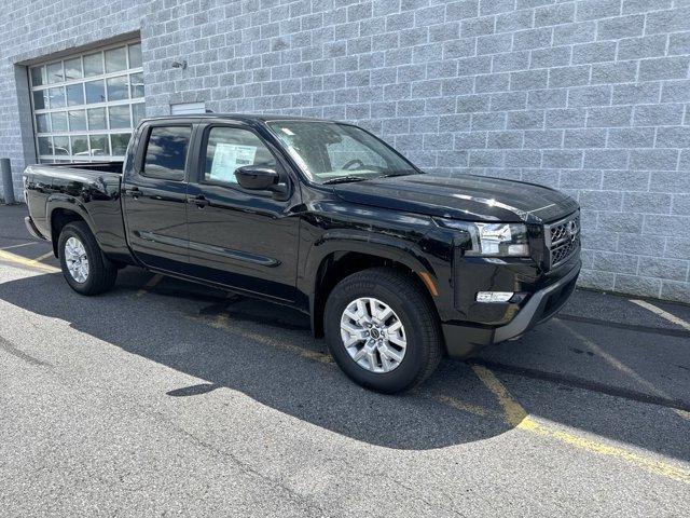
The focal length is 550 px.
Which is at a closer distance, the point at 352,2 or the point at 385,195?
the point at 385,195

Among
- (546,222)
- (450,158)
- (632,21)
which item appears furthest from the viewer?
(450,158)

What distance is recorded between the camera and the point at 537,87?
20.6ft

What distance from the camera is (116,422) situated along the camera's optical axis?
327cm

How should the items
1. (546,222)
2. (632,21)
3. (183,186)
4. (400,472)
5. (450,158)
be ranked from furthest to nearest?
(450,158) → (632,21) → (183,186) → (546,222) → (400,472)

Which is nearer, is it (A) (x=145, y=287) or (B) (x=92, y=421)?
(B) (x=92, y=421)

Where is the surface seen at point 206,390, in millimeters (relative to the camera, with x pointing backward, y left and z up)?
(-3709, 931, -880)

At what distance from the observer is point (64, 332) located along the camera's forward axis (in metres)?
4.79

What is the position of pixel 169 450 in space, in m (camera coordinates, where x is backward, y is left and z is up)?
(-2.98, 0.95, -1.03)

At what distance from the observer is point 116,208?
5.30 m

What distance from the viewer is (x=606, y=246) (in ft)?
20.3

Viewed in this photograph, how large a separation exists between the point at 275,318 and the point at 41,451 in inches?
98.8

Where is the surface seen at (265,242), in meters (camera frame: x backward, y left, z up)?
(-4.14, 0.59, 0.13)

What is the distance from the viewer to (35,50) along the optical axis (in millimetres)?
13648

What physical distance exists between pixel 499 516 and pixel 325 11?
728 centimetres

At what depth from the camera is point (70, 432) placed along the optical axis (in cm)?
315

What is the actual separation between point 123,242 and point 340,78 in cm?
414

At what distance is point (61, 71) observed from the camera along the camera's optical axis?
45.0 feet

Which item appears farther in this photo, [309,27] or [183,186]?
[309,27]

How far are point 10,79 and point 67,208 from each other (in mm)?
11613

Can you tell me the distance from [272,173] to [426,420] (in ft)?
6.40

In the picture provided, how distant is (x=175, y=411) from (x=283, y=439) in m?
0.76

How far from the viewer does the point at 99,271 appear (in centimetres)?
574
